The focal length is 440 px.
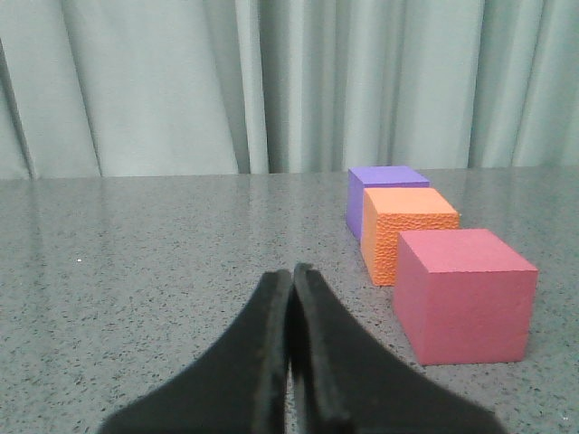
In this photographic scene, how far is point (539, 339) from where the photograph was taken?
10.88 inches

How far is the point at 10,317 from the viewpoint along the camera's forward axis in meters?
0.303

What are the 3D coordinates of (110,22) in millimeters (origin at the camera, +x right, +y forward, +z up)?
(-238, 592, 231)

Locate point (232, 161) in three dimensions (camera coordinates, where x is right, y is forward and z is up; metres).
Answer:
(-0.087, 0.662, 0.053)

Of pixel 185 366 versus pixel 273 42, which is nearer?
pixel 185 366

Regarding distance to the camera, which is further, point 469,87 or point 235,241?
point 469,87

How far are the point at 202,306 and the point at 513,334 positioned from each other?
19.7 centimetres

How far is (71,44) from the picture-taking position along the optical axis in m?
0.600

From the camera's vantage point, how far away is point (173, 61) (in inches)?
23.97

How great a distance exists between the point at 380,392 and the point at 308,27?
607 millimetres

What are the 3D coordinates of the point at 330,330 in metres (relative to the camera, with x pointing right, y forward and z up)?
(0.008, 0.085, -0.026)

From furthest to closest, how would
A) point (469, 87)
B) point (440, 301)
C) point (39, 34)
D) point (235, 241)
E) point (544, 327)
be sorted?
point (469, 87)
point (39, 34)
point (235, 241)
point (544, 327)
point (440, 301)

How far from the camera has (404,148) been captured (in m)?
0.699

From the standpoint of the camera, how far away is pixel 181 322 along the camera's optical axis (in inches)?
11.66

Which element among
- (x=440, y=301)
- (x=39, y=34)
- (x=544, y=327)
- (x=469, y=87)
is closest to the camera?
(x=440, y=301)

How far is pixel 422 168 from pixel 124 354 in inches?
21.44

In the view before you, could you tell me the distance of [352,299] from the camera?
1.055 feet

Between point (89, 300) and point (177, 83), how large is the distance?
0.377 m

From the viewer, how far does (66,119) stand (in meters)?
0.615

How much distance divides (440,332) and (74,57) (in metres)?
0.581

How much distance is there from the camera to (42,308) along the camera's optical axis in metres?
0.313

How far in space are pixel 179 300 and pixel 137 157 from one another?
38.3 centimetres

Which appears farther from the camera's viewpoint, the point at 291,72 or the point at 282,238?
the point at 291,72
